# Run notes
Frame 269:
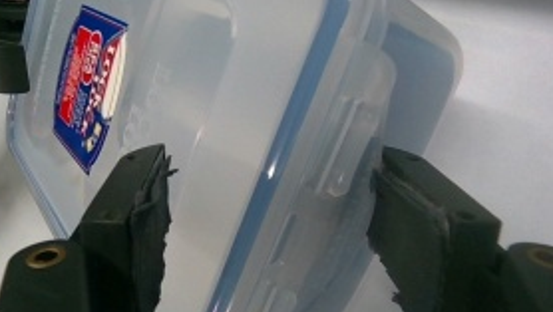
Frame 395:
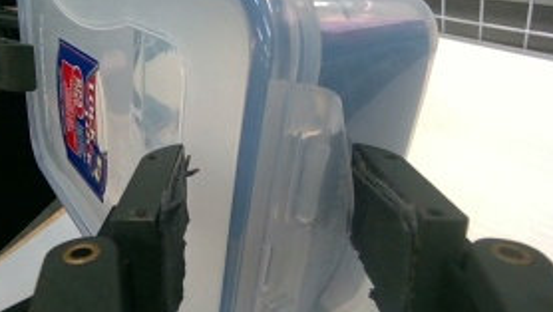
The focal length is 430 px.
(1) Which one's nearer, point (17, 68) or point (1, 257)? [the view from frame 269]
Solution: point (17, 68)
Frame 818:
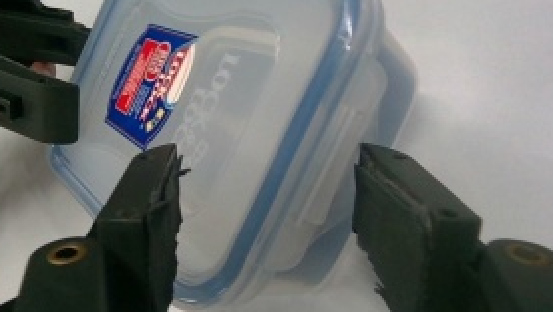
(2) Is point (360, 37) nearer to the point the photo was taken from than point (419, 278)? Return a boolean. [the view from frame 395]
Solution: false
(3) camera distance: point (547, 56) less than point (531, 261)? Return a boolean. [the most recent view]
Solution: false
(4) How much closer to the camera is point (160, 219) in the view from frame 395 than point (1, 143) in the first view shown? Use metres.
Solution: 0.304 m
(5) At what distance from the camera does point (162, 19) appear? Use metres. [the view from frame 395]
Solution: approx. 0.103 m
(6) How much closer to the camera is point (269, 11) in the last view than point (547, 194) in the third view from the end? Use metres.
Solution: 0.030 m
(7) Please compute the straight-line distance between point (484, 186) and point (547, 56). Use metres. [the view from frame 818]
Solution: approx. 0.042 m
